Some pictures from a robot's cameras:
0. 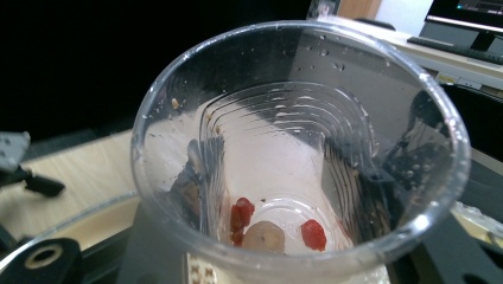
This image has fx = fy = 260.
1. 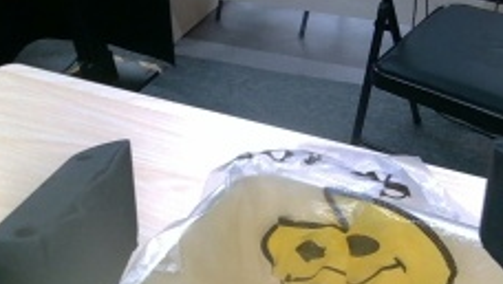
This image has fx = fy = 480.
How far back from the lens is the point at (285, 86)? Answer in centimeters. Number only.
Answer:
165.6
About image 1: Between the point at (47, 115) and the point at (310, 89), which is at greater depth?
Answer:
point at (310, 89)
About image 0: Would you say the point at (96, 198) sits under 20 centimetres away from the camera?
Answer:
No.
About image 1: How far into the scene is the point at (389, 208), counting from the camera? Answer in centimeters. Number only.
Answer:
21.3
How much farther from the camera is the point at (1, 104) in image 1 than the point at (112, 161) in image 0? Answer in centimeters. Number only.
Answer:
12.1
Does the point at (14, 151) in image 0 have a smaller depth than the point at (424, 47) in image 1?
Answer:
Yes.
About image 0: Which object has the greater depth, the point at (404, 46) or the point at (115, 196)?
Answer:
point at (404, 46)
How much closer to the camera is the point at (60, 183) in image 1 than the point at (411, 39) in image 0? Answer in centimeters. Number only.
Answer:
141.1
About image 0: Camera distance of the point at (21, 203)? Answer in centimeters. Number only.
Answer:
35.4
